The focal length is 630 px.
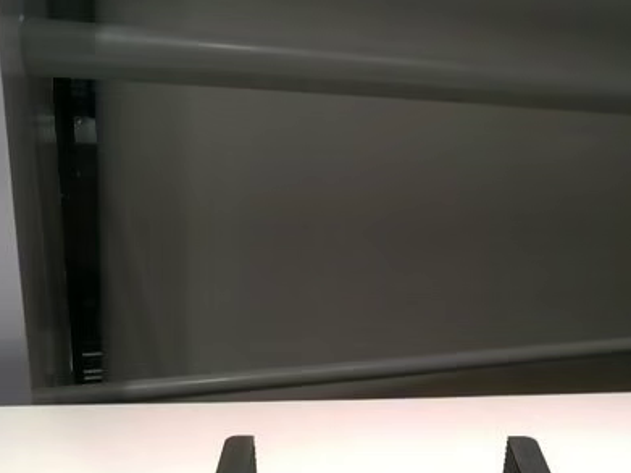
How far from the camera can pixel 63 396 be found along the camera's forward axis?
67.1cm

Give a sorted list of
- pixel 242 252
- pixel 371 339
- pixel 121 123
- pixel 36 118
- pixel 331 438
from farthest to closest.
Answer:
1. pixel 371 339
2. pixel 242 252
3. pixel 121 123
4. pixel 36 118
5. pixel 331 438

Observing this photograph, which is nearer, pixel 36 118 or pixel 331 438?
pixel 331 438

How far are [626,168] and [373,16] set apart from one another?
0.50m

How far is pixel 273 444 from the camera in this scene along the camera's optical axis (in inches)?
16.01

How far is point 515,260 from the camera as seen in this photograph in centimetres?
100.8

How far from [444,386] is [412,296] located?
175 millimetres

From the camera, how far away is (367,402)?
46.6 centimetres

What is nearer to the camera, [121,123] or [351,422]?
[351,422]

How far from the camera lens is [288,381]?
2.488ft

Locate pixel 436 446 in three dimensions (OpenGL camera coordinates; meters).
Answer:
(0.082, -0.142, -0.416)

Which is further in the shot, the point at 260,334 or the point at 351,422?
the point at 260,334

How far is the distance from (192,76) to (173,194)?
0.875 feet

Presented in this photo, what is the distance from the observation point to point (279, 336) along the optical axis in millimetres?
935

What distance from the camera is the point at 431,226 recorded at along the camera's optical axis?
37.26 inches

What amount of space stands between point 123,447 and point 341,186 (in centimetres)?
55.7

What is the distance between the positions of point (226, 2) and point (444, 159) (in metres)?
0.36

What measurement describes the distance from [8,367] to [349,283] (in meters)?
0.54

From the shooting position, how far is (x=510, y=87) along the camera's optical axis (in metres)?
0.69

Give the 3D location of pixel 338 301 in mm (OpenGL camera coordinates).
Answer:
(35, -97, -942)

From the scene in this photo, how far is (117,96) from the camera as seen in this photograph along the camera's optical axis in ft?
2.64

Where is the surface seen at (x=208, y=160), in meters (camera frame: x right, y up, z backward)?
(-0.136, 0.097, -0.833)

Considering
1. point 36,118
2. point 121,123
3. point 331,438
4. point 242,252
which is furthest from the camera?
point 242,252
